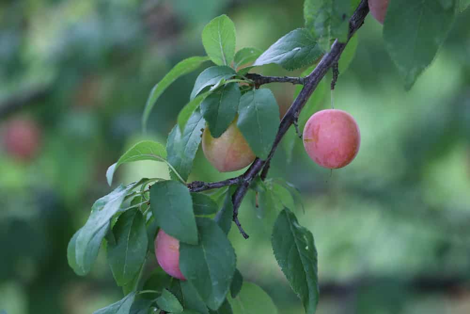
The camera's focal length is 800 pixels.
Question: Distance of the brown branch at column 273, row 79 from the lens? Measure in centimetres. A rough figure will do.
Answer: 42 centimetres

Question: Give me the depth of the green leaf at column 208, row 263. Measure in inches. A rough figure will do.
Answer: 15 inches

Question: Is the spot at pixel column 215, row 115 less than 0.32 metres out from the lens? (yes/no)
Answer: no

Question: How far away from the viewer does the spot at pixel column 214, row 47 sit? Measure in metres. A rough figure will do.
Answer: 0.43 metres

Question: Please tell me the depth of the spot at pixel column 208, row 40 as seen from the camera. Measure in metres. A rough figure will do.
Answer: 0.44 metres

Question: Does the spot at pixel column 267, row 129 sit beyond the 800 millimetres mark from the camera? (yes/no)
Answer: no

